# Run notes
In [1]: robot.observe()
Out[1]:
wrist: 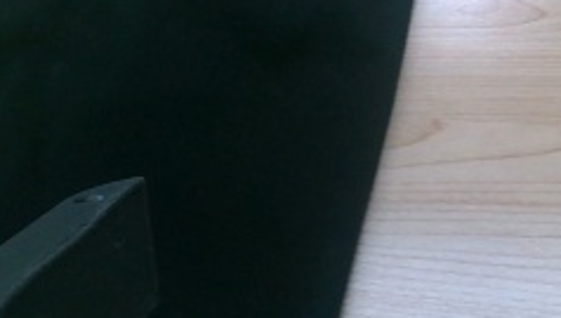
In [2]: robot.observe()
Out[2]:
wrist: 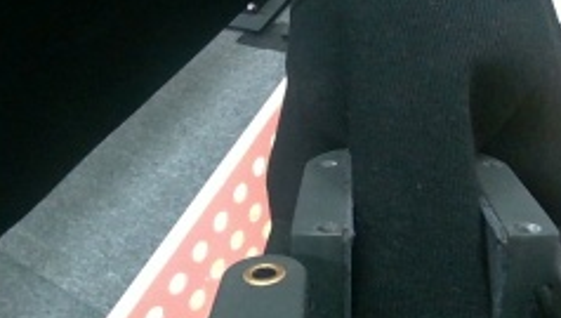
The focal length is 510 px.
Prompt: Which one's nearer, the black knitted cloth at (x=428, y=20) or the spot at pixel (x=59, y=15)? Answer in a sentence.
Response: In this photo, of the black knitted cloth at (x=428, y=20) and the spot at pixel (x=59, y=15), the one closer to the camera is the black knitted cloth at (x=428, y=20).

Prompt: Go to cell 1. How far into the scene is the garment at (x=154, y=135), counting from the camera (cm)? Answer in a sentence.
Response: The picture puts the garment at (x=154, y=135) at a depth of 19.4 centimeters.

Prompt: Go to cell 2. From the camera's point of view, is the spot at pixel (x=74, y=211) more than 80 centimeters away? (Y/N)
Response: Y

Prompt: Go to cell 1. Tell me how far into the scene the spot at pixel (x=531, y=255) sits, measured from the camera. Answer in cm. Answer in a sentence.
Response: From the lens, the spot at pixel (x=531, y=255) is about 16.2 centimeters away.

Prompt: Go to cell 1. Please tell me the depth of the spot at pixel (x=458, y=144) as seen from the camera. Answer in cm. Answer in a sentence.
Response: The spot at pixel (x=458, y=144) appears at a camera distance of 18.6 centimeters.

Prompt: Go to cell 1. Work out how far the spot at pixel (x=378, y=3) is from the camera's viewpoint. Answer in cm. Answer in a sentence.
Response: The estimated depth of the spot at pixel (x=378, y=3) from the camera is 21.2 centimeters.

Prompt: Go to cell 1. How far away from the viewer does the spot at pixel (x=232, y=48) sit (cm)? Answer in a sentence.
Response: The spot at pixel (x=232, y=48) appears at a camera distance of 20.6 centimeters.

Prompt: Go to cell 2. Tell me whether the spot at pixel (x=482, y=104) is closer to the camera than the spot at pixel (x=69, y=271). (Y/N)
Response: Y

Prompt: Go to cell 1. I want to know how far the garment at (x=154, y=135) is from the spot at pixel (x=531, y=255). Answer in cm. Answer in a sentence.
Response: The direct distance between the garment at (x=154, y=135) and the spot at pixel (x=531, y=255) works out to 13.9 centimeters.

